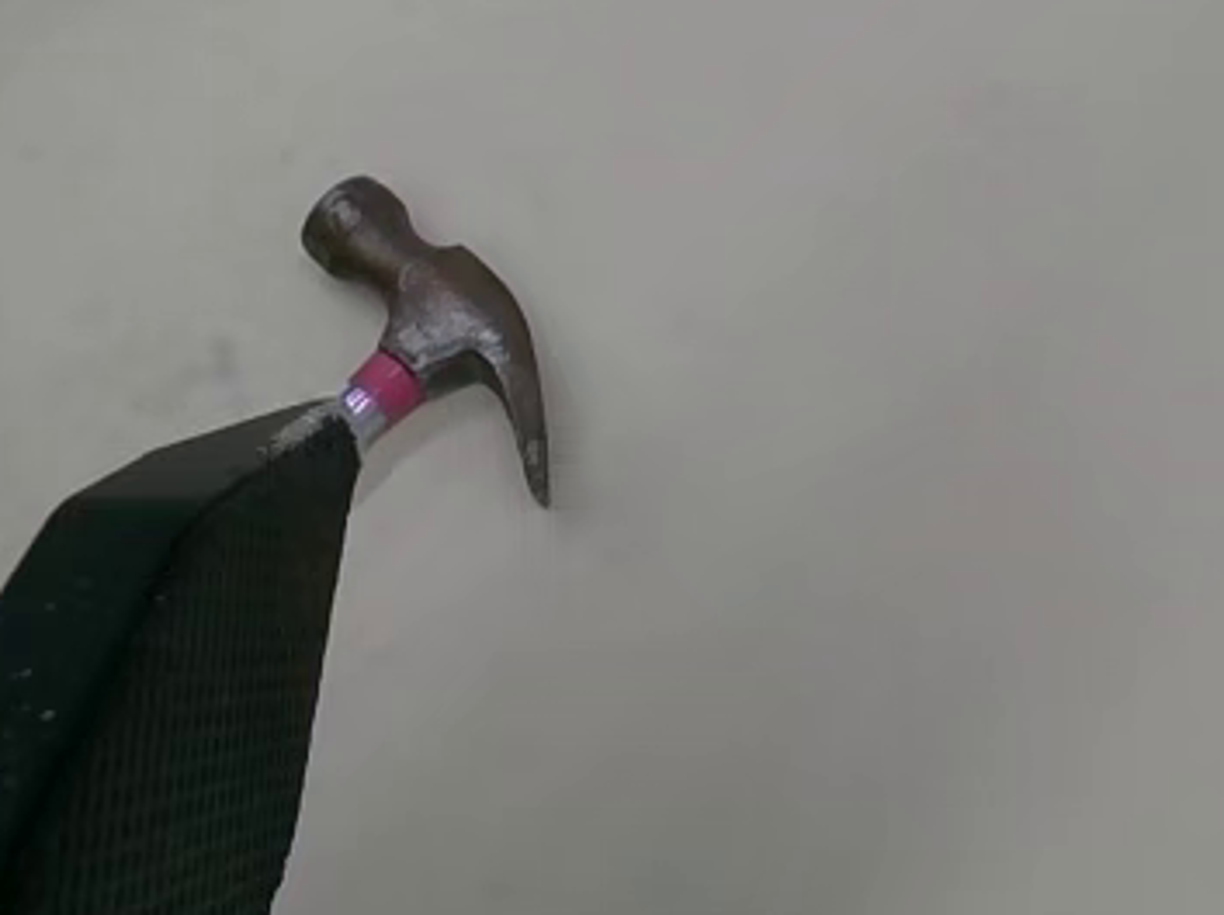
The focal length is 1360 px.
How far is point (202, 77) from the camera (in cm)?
29.1
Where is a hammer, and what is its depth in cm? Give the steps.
Location: (459, 330)
Edges: (366, 361), (525, 323)
Span in the image = √((525 - 366)² + (361 - 323)²) = 163 px
Real span ≈ 3.1 cm
Distance from the camera = focal length · real span / span in the image = 1360 · 3.1 / 163 = 25.9 cm
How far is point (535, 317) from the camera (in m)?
0.27
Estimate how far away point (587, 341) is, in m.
0.27
